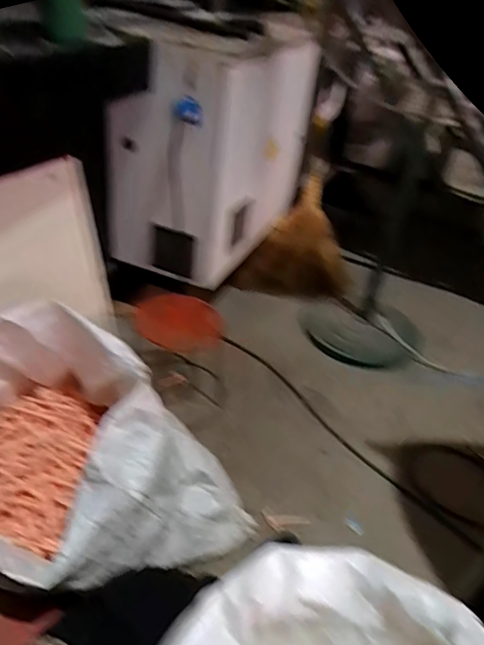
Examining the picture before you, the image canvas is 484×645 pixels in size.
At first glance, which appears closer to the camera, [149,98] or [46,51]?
[46,51]

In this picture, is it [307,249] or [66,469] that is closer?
[66,469]

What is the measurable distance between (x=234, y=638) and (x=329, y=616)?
10.8cm

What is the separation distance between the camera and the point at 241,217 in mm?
1587

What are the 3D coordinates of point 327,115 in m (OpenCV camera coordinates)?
(0.364, -0.878, 2.116)

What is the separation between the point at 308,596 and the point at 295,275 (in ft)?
4.608

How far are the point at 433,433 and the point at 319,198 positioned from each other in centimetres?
101.6

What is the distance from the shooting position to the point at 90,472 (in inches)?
28.33

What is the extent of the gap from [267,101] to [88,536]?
119.9 centimetres

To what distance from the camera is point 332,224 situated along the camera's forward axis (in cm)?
210.5

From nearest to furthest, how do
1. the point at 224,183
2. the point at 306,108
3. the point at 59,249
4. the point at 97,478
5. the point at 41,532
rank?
the point at 97,478 → the point at 41,532 → the point at 59,249 → the point at 224,183 → the point at 306,108

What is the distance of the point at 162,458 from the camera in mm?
800

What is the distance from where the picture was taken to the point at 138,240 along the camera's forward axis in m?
1.472

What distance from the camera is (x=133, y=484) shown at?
0.751 metres

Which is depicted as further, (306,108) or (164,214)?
(306,108)

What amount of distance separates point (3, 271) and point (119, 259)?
47.6 cm

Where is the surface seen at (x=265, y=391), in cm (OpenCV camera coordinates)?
(6.3, 18.1, 131.9)

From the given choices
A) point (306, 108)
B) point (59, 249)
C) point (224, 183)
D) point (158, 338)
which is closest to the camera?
point (59, 249)

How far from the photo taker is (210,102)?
1231 millimetres

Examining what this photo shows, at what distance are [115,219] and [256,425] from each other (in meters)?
0.701

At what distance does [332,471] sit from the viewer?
130.8 cm

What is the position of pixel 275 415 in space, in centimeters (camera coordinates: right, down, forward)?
(9.0, 24.6, 132.7)

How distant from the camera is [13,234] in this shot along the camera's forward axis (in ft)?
3.487
